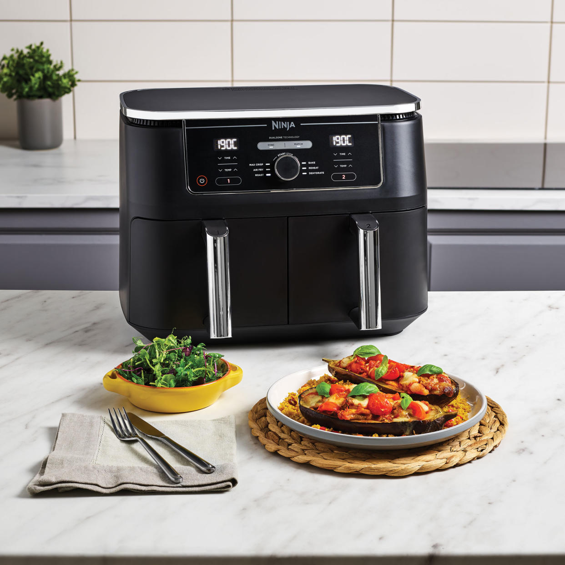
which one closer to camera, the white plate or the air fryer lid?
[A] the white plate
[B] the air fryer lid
A

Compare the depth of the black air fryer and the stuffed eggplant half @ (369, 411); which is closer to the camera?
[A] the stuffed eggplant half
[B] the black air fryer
A

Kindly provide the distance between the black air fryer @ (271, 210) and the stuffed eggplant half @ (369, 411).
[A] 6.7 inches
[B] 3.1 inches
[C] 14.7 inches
C

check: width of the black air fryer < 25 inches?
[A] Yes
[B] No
A

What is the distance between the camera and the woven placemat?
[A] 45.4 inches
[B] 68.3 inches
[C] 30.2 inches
A

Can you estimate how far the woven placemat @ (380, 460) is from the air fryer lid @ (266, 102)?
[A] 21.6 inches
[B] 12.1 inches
A

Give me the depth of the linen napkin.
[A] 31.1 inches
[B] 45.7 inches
B

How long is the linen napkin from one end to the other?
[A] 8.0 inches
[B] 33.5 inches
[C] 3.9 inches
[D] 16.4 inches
A

